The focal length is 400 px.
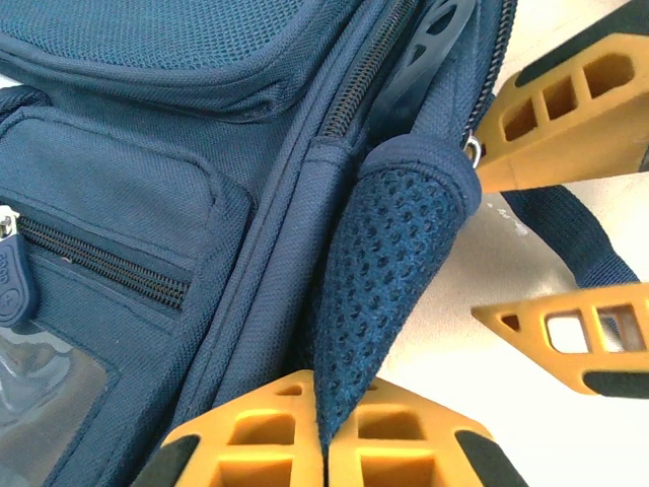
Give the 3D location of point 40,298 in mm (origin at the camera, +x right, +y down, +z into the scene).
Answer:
(-98, 20, 137)

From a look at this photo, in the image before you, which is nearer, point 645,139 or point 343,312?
point 343,312

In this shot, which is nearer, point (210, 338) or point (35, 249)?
point (210, 338)

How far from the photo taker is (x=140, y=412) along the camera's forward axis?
10.6cm

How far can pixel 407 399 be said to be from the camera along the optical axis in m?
0.074

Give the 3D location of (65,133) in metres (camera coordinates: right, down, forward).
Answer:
(-0.093, -0.039, 0.142)

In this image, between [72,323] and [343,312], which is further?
[72,323]

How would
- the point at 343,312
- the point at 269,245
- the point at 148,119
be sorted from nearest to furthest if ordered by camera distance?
the point at 343,312, the point at 269,245, the point at 148,119

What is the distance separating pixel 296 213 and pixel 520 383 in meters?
0.154

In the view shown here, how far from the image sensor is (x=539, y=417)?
0.180 meters

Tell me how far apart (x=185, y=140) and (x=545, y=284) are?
181 millimetres

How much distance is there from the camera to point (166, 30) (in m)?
0.127

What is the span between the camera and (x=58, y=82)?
0.148 metres

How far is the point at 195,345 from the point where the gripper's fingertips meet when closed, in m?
0.037

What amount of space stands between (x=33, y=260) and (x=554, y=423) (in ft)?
0.745

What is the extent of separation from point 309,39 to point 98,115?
87mm

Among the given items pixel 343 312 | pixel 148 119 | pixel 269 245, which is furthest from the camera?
pixel 148 119

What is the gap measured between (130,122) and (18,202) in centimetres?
5.1

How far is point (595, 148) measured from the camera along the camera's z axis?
0.378 feet

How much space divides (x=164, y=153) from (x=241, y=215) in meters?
0.038

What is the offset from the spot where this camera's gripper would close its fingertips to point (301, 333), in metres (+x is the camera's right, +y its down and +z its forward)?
(-0.005, -0.012, 0.003)

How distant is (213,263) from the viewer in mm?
111

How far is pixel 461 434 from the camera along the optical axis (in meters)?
0.062

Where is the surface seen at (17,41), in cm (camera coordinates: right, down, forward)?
(-11.0, -7.2, 14.2)

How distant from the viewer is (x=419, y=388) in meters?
0.188

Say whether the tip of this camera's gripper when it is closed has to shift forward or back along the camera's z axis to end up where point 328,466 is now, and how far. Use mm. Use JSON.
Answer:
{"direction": "back", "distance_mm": 36}

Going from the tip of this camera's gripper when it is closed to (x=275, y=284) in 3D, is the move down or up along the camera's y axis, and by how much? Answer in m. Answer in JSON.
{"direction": "up", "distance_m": 0.024}
